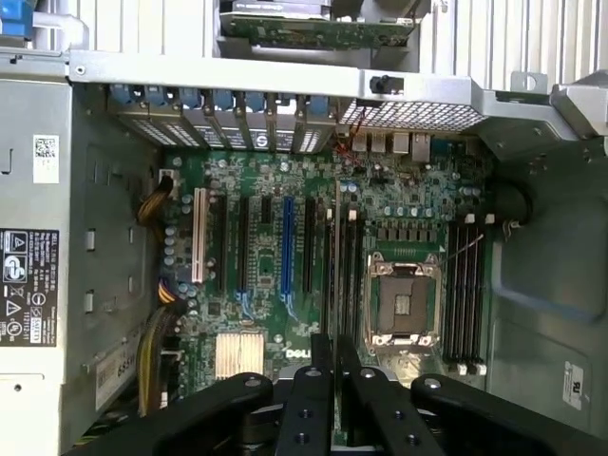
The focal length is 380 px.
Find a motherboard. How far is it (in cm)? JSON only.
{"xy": [290, 247], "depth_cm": 35.2}
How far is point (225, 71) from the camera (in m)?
0.20
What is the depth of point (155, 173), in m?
0.34
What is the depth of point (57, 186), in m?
0.20
